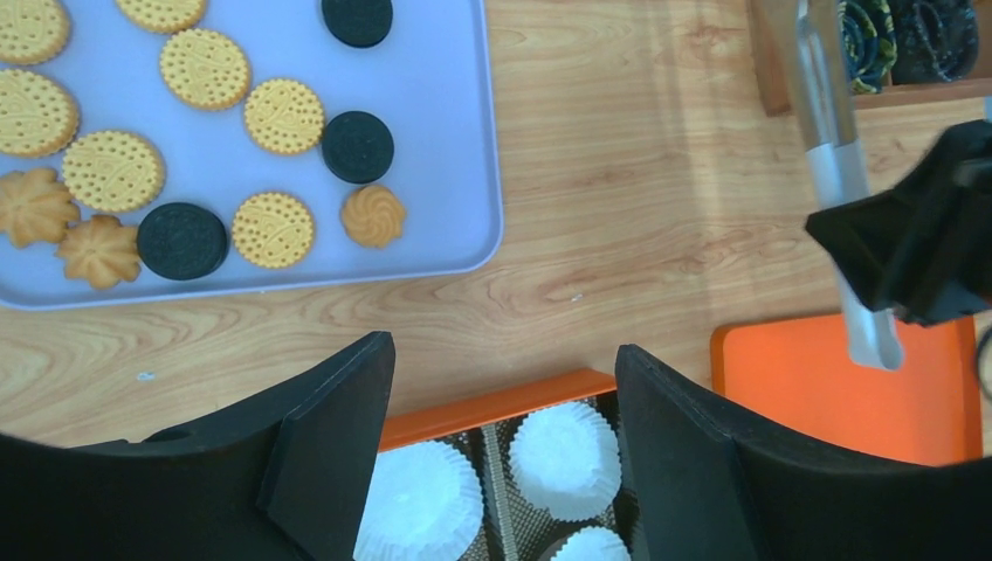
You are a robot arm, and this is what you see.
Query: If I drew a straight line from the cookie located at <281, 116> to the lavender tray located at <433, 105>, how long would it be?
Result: The direct distance between the cookie located at <281, 116> and the lavender tray located at <433, 105> works out to 4.0 in.
